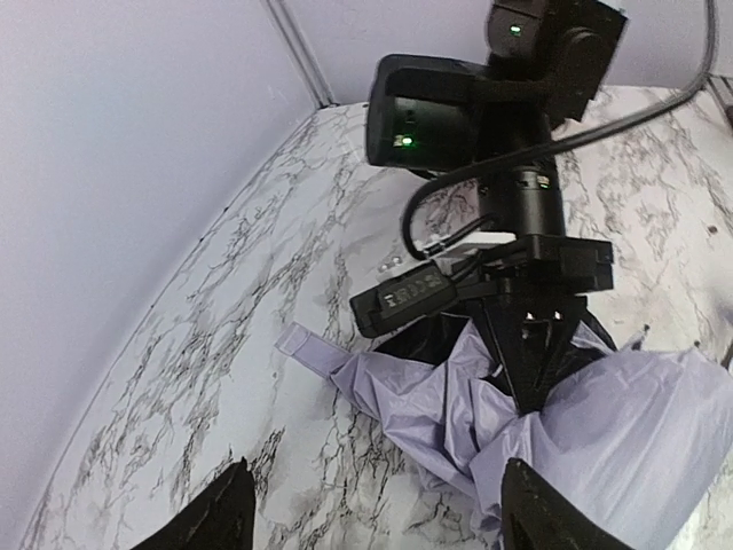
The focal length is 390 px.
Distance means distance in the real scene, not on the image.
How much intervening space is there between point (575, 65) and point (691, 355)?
0.16 m

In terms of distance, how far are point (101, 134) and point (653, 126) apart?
0.72m

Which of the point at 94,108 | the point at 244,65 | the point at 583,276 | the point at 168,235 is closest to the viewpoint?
the point at 583,276

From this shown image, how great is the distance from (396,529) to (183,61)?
2.234ft

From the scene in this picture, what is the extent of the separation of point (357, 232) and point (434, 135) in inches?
8.77

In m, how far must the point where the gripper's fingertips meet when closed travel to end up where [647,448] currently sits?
0.12

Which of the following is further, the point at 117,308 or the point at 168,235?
the point at 168,235

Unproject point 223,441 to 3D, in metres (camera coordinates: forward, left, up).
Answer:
(0.310, 0.135, -0.143)

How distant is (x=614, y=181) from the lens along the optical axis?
32.9 cm

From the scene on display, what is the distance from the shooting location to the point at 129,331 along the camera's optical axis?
0.49 metres

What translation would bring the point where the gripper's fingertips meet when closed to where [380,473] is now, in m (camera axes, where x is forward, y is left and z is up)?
(0.154, -0.004, -0.079)

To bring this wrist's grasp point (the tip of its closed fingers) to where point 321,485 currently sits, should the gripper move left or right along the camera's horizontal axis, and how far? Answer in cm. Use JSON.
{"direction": "left", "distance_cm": 4.0}

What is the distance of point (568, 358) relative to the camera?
21.1 centimetres

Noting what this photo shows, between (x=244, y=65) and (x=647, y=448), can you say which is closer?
(x=647, y=448)

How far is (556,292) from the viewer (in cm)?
20.6

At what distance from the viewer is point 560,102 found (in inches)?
7.18

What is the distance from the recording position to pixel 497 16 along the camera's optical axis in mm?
197

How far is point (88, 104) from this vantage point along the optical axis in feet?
1.31

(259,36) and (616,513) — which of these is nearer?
(616,513)

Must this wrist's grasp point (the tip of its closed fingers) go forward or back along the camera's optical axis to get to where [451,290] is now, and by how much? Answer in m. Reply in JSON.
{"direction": "forward", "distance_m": 0.106}

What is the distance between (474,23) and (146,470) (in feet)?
2.48

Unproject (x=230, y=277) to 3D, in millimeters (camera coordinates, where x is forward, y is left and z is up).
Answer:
(464, 180, 6)

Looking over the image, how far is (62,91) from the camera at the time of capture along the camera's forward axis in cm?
36.0

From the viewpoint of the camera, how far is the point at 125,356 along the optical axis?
45.2 cm

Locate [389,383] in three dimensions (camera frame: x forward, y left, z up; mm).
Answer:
(236, -10, -63)

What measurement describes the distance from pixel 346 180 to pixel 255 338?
0.803 ft

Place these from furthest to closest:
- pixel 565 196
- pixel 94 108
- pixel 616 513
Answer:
pixel 94 108 > pixel 565 196 > pixel 616 513
